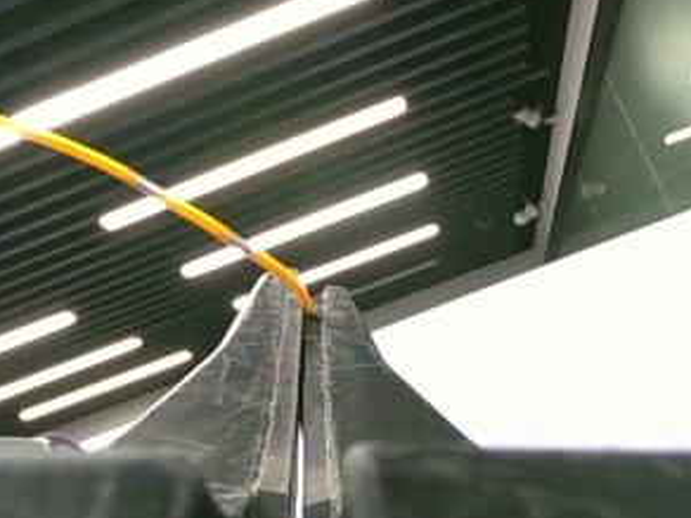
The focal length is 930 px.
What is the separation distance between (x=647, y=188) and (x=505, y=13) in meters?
0.837

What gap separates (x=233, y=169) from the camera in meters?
3.473

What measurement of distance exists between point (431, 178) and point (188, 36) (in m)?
1.980

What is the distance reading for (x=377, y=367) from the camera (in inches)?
4.23

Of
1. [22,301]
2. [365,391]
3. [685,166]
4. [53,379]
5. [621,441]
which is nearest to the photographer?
[365,391]

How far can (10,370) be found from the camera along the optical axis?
4.488 m

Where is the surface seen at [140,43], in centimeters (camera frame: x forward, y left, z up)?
(250.3, 56.5, 59.4)

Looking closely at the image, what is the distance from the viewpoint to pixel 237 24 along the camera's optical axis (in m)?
2.468

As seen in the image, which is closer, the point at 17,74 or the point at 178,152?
the point at 17,74

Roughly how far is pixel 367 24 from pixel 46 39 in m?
0.942

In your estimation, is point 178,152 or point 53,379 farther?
point 53,379

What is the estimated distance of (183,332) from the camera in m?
4.813

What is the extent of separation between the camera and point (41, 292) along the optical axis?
4.006 metres

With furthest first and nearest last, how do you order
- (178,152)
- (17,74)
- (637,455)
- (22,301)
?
(22,301) → (178,152) → (17,74) → (637,455)

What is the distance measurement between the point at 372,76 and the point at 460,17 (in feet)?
1.255

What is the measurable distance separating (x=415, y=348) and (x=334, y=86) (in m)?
2.451

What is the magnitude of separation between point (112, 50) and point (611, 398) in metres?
2.013

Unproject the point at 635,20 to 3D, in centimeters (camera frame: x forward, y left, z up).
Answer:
(273.0, -86.1, 71.2)

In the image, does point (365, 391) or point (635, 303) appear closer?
point (365, 391)

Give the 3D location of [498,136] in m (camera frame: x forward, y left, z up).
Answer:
(4.128, -0.678, 0.552)

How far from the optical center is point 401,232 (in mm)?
4646

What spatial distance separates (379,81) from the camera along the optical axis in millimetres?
3327

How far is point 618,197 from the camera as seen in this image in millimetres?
3733
